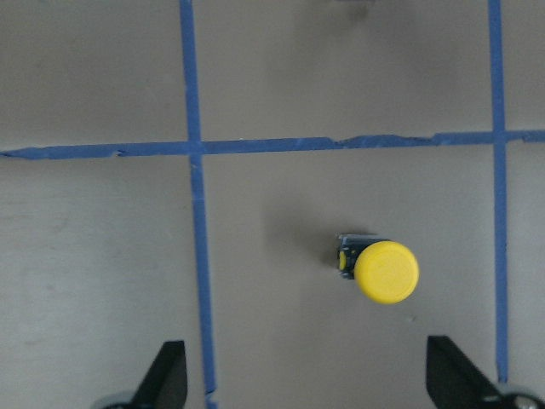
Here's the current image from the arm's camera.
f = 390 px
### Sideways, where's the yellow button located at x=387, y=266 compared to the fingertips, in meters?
right 0.056

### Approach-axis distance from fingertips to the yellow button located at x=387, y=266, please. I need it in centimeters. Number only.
8.2

